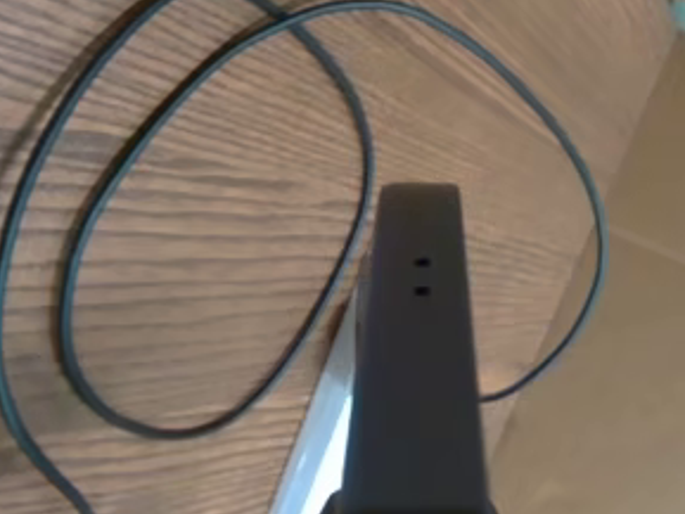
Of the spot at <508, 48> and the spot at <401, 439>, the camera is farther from the spot at <508, 48>.
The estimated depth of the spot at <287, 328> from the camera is 41.9 centimetres.
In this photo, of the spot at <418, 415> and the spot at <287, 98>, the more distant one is the spot at <287, 98>.
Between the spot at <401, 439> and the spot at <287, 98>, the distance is 28.2 centimetres.
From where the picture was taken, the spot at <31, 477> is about 32.0 centimetres away.
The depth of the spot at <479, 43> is 45.4 centimetres.
